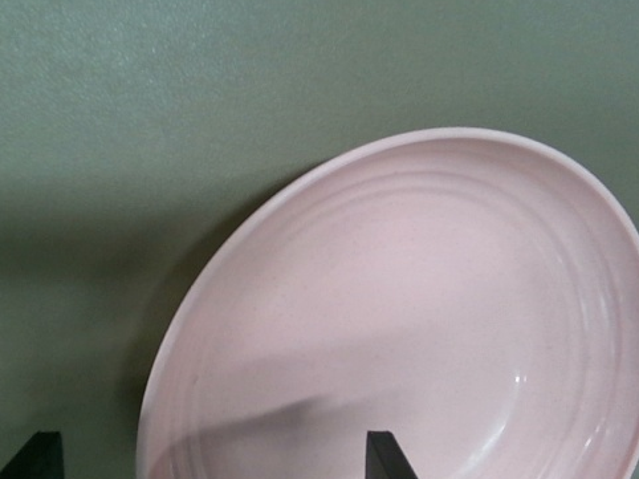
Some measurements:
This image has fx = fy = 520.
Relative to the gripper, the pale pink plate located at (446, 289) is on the right.
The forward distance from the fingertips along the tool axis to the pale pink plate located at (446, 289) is 2.9 centimeters.
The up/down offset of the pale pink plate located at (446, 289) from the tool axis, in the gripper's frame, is 4.5 centimeters up.
